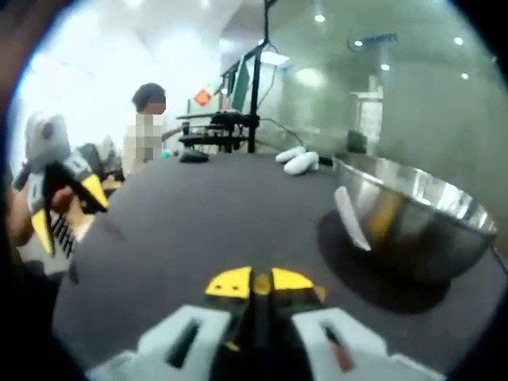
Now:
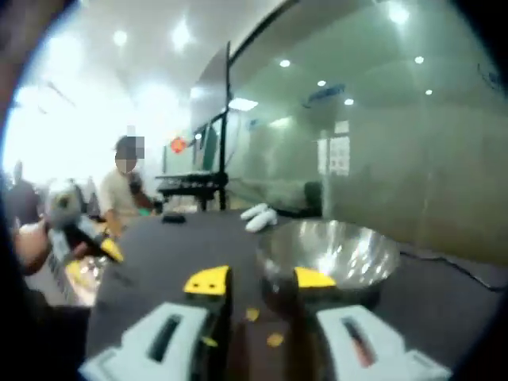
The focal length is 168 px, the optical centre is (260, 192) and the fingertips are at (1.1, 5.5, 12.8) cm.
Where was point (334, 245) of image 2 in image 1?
[419, 189]
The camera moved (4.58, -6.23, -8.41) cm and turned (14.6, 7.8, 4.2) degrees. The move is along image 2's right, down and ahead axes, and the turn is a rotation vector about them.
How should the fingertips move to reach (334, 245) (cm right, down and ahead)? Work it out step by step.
In image 1: (419, 189)
Lens distortion: too large to triangulate
Depth: about 26.6 cm
Right of the camera: about 13.1 cm
Down from the camera: about 9.5 cm
Offset = (right, down, depth) - fingertips = (13.1, 9.5, 26.6) - (1.1, 5.5, 12.8) = (12.0, 4.0, 13.8) cm
Would the fingertips close on that exact spot? no
